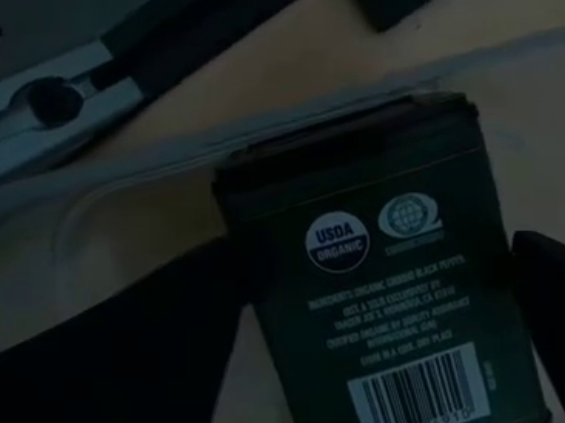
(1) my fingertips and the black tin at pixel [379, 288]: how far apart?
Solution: Approximately 0.5 inches.
